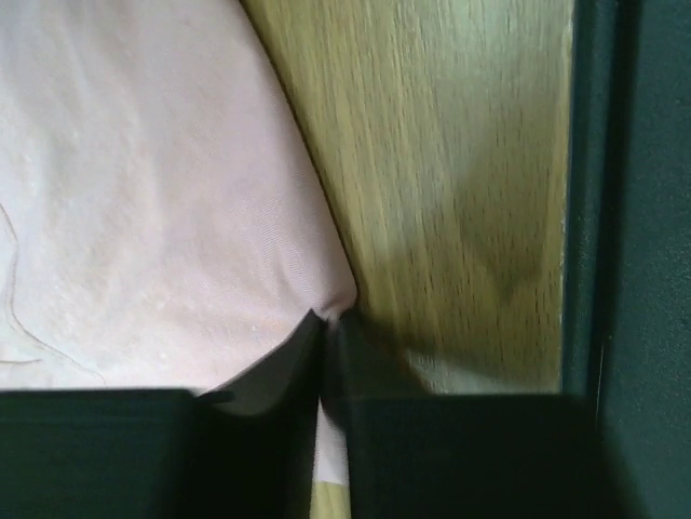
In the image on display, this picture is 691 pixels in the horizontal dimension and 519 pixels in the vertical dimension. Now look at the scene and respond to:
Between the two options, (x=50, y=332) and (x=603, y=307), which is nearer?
(x=603, y=307)

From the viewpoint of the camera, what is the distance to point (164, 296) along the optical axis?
184 mm

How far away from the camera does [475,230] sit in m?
0.120

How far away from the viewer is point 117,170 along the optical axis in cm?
18.4

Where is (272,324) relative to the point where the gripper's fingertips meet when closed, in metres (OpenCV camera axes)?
(-0.022, 0.004, 0.010)

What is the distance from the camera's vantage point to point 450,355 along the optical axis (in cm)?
13.6

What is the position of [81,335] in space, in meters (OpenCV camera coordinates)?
(-0.144, 0.038, 0.225)

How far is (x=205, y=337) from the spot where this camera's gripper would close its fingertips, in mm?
64

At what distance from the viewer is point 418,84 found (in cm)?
11.5

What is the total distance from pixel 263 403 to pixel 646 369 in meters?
0.100

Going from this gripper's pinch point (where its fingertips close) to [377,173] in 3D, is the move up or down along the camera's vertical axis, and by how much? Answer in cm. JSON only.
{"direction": "up", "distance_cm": 4.6}

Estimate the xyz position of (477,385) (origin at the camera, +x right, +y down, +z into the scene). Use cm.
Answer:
(4.2, 3.9, 13.5)

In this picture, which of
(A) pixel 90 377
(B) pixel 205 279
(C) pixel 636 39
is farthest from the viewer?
(A) pixel 90 377

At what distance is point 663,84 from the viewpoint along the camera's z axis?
90 millimetres

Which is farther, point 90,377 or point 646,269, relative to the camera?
point 90,377

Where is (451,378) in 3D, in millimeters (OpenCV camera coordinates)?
(34, 38, 139)

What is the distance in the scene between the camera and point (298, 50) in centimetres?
12.9

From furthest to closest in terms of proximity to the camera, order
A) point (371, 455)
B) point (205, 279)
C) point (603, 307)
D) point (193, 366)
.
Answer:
point (193, 366)
point (205, 279)
point (603, 307)
point (371, 455)

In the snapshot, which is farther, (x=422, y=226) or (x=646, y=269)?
(x=422, y=226)

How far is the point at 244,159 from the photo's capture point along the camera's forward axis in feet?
0.477

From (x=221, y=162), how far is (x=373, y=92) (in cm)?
6.2

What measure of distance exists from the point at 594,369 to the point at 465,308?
0.125 ft

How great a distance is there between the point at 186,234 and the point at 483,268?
116mm

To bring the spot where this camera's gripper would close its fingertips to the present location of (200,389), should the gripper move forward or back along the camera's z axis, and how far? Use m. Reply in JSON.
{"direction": "forward", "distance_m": 0.045}

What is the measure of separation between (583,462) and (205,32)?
15.6cm

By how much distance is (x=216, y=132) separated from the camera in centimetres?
14.9
